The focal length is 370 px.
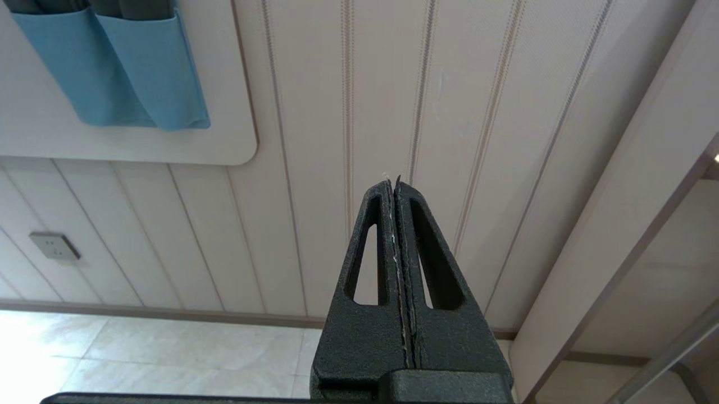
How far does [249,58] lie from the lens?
23.15 inches

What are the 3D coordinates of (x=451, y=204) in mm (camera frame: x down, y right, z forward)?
(-13, 198, 779)

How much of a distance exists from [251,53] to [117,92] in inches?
8.72

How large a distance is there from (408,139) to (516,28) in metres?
0.246

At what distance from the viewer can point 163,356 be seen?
102.7 cm

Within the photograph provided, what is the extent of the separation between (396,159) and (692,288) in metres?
0.745

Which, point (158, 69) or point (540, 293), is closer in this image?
point (158, 69)

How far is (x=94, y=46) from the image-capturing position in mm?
524

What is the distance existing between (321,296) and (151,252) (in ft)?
1.480

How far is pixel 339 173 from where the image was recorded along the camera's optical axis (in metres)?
0.736

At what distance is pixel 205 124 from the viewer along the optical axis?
0.641 metres

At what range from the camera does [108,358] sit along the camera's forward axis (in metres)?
1.041

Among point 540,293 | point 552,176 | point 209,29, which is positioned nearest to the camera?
point 209,29

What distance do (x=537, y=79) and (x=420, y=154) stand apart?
0.762ft

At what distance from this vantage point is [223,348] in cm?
103.8

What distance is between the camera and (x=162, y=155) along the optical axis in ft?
2.278

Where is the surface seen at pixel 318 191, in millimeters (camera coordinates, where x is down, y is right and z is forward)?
(-41, -85, 766)

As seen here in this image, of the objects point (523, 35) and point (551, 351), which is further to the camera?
point (551, 351)

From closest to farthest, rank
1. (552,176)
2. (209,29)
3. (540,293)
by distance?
(209,29)
(552,176)
(540,293)

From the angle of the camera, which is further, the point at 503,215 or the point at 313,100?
the point at 503,215

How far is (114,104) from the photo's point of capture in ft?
1.921

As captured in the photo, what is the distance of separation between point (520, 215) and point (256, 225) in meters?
0.589

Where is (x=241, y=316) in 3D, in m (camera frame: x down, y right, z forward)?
(0.315, -0.350, 1.085)
